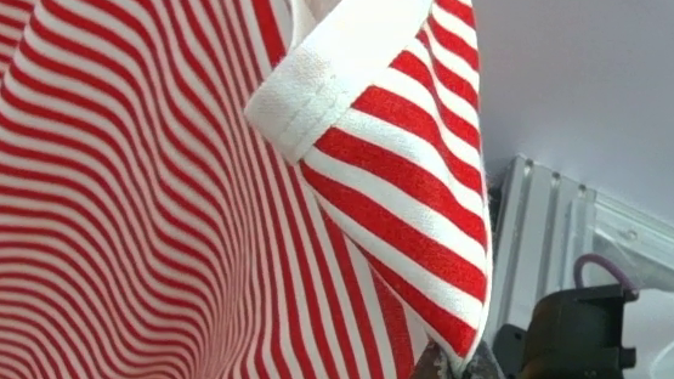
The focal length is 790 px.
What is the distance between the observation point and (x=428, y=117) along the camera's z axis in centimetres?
13.3

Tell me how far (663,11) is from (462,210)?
1.893ft

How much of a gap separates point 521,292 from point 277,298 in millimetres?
511

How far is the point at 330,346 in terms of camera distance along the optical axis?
0.517 ft

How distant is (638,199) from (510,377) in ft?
0.934

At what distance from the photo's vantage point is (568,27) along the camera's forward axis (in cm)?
66.9

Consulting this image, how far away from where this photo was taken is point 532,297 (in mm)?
647

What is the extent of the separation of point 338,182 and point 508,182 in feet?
2.063

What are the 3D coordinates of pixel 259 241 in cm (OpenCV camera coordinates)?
(-1.6, 1.1, 17.2)

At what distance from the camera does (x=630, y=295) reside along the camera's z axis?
449 mm

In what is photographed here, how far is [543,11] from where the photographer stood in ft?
2.188

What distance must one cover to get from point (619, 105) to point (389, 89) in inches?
24.54

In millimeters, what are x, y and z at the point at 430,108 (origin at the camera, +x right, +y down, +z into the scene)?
(16, -13, 134)

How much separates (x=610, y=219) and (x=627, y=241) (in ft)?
0.091

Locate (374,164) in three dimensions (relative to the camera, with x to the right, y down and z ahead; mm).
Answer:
(7, -4, 131)

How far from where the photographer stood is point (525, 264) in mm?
673

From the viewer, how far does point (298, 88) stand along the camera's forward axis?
0.428ft

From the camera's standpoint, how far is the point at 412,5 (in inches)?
5.30
